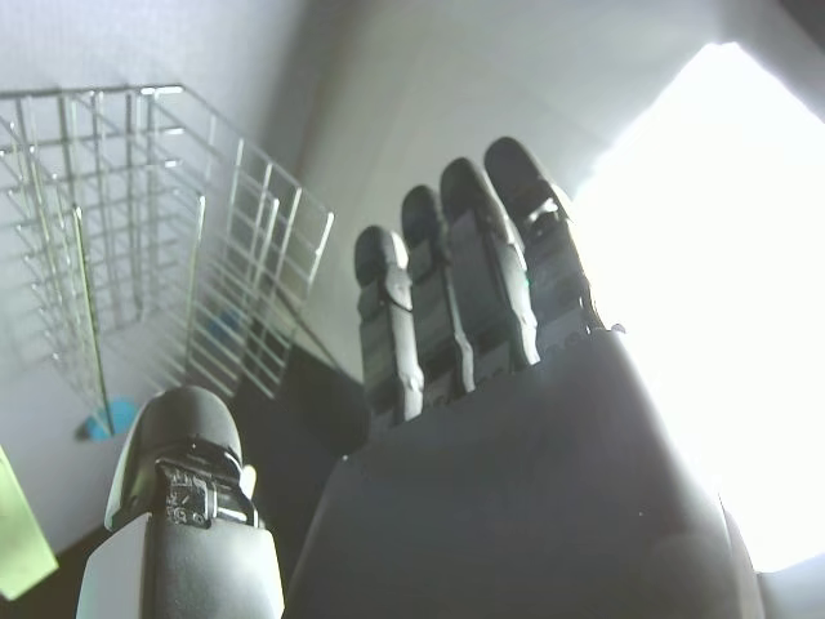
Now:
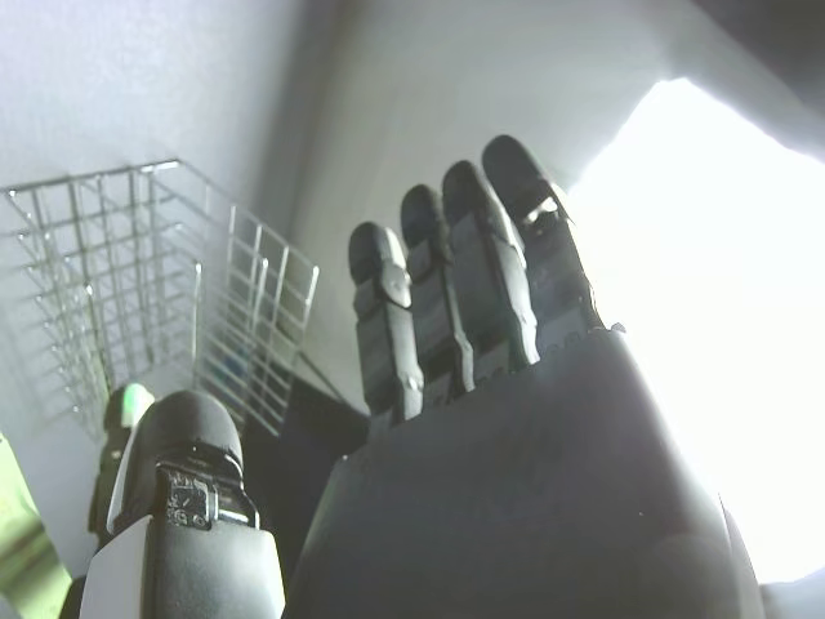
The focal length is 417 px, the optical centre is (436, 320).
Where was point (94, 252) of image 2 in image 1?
[84, 180]
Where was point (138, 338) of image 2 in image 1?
[128, 283]
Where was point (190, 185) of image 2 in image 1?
[194, 113]
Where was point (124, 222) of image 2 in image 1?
[118, 150]
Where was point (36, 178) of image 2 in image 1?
[22, 87]
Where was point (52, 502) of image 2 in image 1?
[27, 453]
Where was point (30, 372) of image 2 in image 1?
[7, 310]
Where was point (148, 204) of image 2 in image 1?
[146, 132]
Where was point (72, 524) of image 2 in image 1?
[48, 477]
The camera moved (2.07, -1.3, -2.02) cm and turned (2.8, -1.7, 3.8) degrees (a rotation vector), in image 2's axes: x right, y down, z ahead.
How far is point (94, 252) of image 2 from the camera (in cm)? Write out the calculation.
Same point in image 1: (84, 180)
Lens distortion: small
Without the rotation = (84, 180) rotated by (-2.8, 1.7, -3.8) degrees = (102, 228)
Parallax in y = 228 - 252 = -24 px
Pixels from centre = 228 - 320 = -92 px
Depth = (focal length * move down - pixels from centre * move ahead) / parallax = (417 * (-1.3) - (-92) * (-2.02)) / (-24) = (-542.1 - 185.84) / (-24) = -727.94 / (-24) = 30.3 cm
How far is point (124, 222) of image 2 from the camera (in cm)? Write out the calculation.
Same point in image 1: (118, 150)
Lens distortion: small
Without the rotation = (118, 150) rotated by (-2.8, 1.7, -3.8) degrees = (133, 197)
Parallax in y = 197 - 222 = -25 px
Pixels from centre = 197 - 320 = -123 px
Depth = (focal length * move down - pixels from centre * move ahead) / parallax = (417 * (-1.3) - (-123) * (-2.02)) / (-25) = (-542.1 - 248.46) / (-25) = -790.56 / (-25) = 31.6 cm
